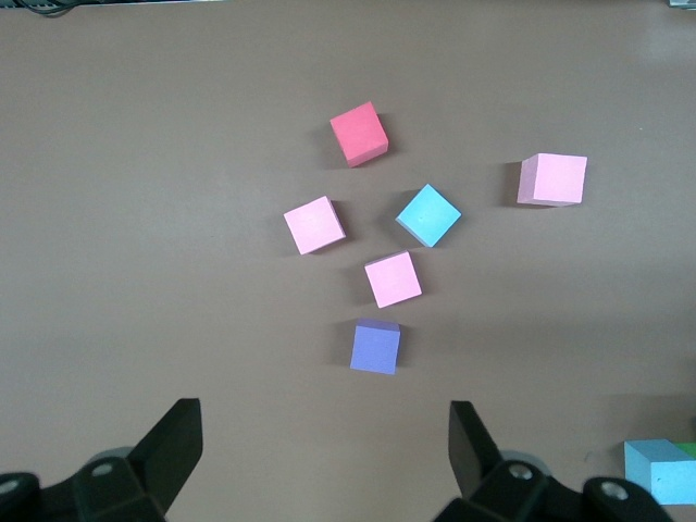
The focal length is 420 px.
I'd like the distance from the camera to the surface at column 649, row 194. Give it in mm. 599 millimetres
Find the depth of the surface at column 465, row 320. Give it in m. 0.625 metres
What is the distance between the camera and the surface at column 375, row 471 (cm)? 64.9 centimetres
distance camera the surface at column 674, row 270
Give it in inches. 23.8 inches
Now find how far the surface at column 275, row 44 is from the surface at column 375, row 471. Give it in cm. 66.1 centimetres
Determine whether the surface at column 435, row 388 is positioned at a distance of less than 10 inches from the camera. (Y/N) N
